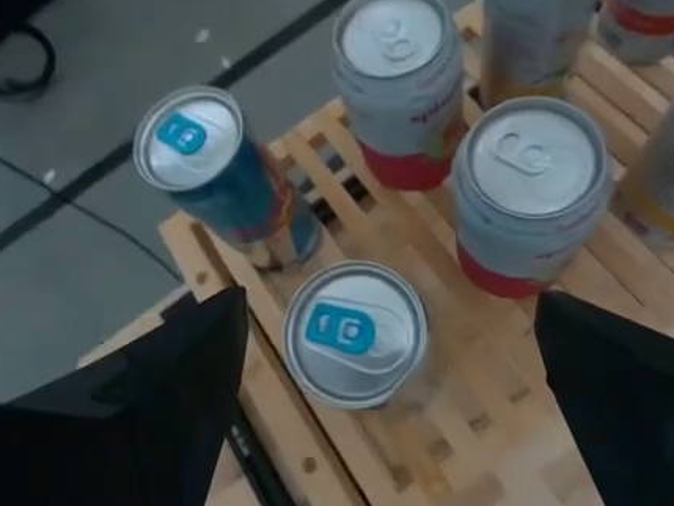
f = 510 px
[request] If you read the image row by row starting at the top edge, which of the blue-topped can near (200, 159) or the silver can near (357, 321) comes up first?
[reply] the blue-topped can
[request] To slide the silver can near (357, 321) horizontally in the image until it touches the blue-topped can near (200, 159), which way does the silver can near (357, 321) move, left or right?
[reply] left
[request] For the blue-topped can near (200, 159) to have a larger x coordinate than the silver can near (357, 321), which way must the x-axis increase across the image: right or left?
[reply] left
